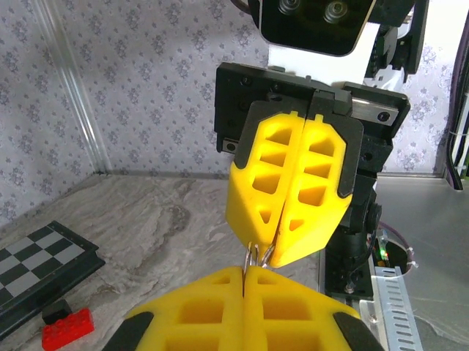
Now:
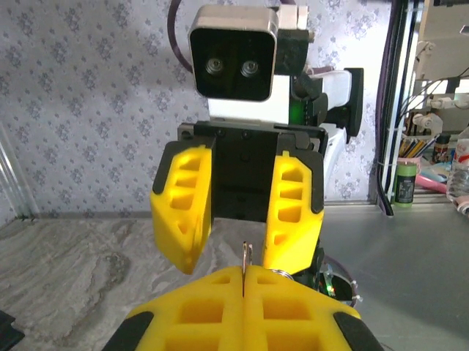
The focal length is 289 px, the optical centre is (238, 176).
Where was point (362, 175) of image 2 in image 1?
[429, 145]
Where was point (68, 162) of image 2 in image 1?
[137, 124]
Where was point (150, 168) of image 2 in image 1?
[210, 131]
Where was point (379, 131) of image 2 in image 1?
[454, 96]
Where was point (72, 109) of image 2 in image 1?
[142, 73]
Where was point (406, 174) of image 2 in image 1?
out of view
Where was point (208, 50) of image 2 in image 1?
moved
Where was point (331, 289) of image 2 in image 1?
[385, 254]
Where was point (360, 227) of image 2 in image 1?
[422, 199]
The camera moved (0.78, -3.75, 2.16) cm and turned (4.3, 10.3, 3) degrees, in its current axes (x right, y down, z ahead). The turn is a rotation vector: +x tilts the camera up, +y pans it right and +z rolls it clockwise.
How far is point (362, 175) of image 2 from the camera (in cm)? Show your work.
Match in image 1: (429, 145)
Lens distortion: small
Without the rotation = (429, 145) rotated by (-4.3, -10.3, -3) degrees = (360, 161)
Parallax in y = 161 - 175 = -14 px
Pixels from centre = 161 - 176 = -15 px
Depth = (focal length * move down - pixels from centre * move ahead) / parallax = (289 * (-3.75) - (-15) * 2.16) / (-14) = (-1083.75 - (-32.4)) / (-14) = -1051.35 / (-14) = 75.1 cm
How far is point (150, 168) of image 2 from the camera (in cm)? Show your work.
Match in image 1: (210, 131)
Lens distortion: small
Without the rotation = (210, 131) rotated by (-4.3, -10.3, -3) degrees = (155, 155)
Parallax in y = 155 - 168 = -13 px
Pixels from centre = 155 - 176 = -21 px
Depth = (focal length * move down - pixels from centre * move ahead) / parallax = (289 * (-3.75) - (-21) * 2.16) / (-13) = (-1083.75 - (-45.36)) / (-13) = -1038.39 / (-13) = 79.9 cm
